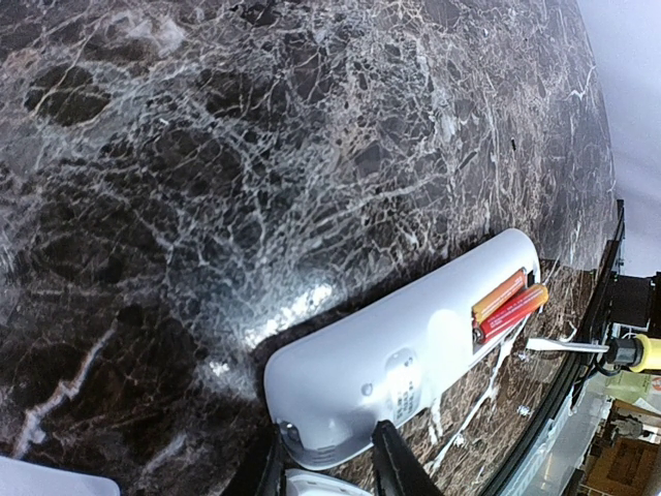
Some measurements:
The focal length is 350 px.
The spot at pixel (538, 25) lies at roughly 0.20 m from the camera.
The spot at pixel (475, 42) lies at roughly 0.15 m from the camera.
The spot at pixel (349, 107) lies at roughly 0.10 m from the camera.
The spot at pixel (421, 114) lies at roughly 0.12 m from the camera.
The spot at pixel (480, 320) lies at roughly 0.12 m from the camera.
